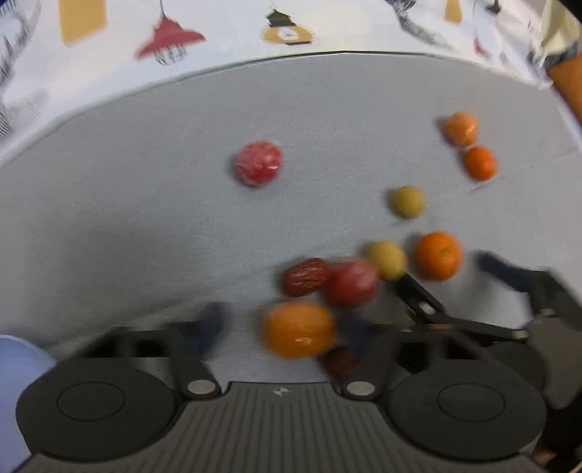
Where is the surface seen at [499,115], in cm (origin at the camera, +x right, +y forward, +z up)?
(33.0, 27.9, 19.4)

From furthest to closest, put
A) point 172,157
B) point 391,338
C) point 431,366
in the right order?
point 172,157, point 391,338, point 431,366

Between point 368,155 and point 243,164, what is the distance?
10.7cm

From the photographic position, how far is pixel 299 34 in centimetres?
25.0

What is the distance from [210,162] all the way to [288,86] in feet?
0.36

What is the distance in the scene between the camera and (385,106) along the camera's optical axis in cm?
23.5

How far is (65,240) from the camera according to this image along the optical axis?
0.16 metres

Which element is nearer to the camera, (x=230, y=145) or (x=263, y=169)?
(x=263, y=169)

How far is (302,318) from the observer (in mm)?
145

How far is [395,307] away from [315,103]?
18.6cm

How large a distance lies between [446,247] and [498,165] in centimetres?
18.5

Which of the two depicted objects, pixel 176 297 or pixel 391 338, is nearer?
pixel 391 338

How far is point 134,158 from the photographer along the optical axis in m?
0.18

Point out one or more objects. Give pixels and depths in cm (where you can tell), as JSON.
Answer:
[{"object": "yellow fruit", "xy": [386, 259], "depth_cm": 17.4}, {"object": "oval orange fruit", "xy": [299, 329], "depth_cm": 14.2}, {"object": "red apple-like fruit", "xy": [354, 282], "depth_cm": 16.0}, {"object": "wrinkled red date", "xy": [305, 277], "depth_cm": 16.3}, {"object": "blue plate", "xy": [18, 368]}]

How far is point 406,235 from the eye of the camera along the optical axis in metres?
0.19

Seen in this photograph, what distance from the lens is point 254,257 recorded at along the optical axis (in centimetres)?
17.5

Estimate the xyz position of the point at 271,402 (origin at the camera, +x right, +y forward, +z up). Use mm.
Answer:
(-3, 55, -38)

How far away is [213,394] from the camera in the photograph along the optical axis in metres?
0.06
